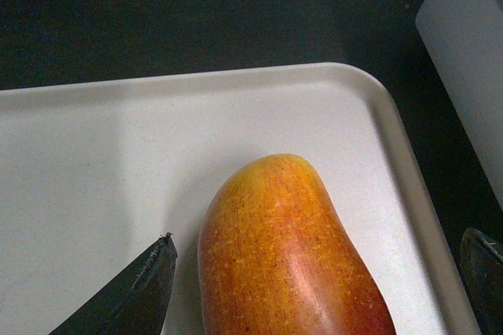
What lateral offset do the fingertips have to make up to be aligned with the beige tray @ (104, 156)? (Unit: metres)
0.098 m left or so.

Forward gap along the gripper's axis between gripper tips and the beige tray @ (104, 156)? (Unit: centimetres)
7.9 cm ahead.

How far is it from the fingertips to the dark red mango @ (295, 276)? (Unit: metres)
I'd put it at 0.009 m.

